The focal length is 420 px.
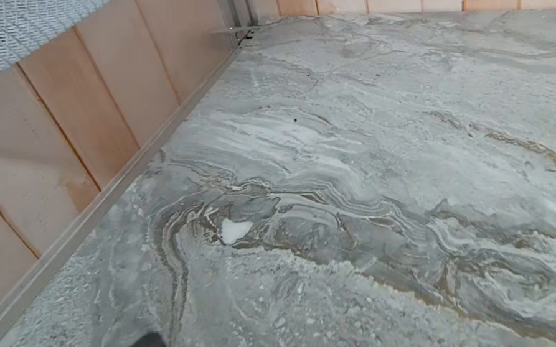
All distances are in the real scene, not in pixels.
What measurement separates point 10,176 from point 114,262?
0.413ft

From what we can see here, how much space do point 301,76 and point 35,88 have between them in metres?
0.209

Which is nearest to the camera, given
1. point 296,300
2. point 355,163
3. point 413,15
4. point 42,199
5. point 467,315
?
point 467,315

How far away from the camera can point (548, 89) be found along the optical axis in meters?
0.297

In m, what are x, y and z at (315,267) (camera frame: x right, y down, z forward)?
(0.024, 0.050, 0.251)

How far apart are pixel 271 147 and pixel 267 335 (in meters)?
0.143

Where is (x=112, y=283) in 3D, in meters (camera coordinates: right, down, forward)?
(-0.093, 0.059, 0.289)

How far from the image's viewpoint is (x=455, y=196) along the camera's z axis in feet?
0.834

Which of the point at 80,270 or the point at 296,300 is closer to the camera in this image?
the point at 296,300

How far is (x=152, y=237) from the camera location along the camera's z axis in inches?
12.05

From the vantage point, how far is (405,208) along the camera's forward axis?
26.0 cm

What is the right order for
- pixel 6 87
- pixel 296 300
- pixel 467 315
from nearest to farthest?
pixel 467 315 → pixel 296 300 → pixel 6 87

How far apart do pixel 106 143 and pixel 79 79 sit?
0.062 meters

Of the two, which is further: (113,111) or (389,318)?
(113,111)

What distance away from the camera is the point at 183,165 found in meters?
0.352

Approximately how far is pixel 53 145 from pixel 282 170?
0.650 feet

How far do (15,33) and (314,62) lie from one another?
256mm

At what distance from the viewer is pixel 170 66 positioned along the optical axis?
0.496 metres

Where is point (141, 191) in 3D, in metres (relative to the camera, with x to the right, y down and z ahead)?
(-0.095, 0.010, 0.343)

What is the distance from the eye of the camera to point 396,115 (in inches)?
12.83

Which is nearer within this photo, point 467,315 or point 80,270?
point 467,315

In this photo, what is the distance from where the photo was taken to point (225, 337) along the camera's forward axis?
239 millimetres

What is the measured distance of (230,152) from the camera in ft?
1.145
